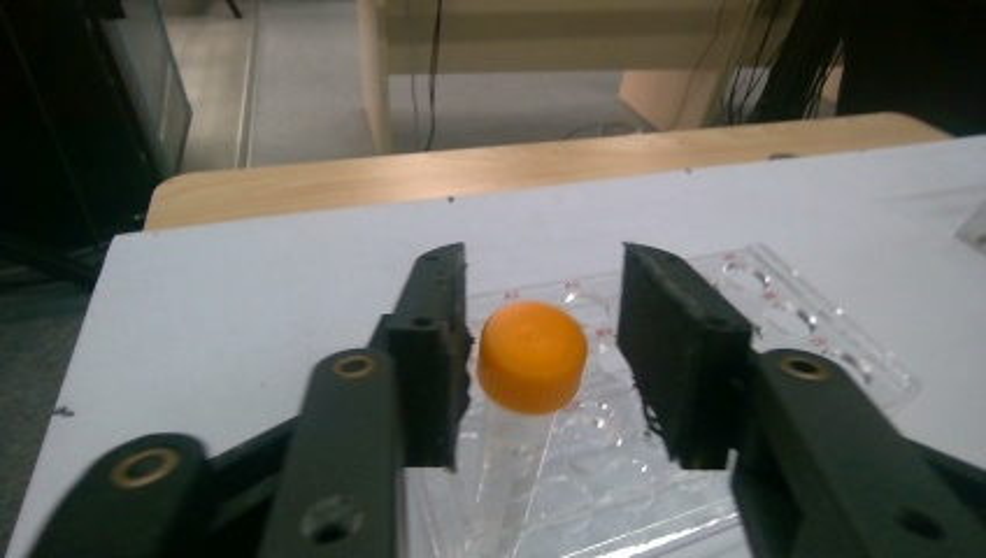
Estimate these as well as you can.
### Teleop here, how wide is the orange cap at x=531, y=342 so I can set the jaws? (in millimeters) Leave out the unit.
20

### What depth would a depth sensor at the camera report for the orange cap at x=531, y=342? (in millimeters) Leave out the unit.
96

